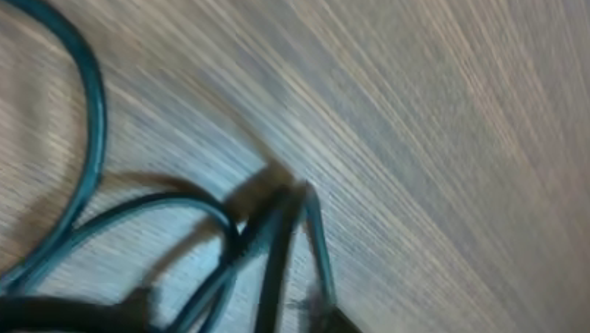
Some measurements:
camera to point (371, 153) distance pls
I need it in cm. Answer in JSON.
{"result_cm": 21.3}

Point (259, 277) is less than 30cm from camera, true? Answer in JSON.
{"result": true}

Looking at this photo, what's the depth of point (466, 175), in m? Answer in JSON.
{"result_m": 0.259}

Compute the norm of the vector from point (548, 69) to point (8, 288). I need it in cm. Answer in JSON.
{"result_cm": 26.8}

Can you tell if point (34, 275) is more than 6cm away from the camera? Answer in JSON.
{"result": true}

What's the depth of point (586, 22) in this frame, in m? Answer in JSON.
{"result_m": 0.264}

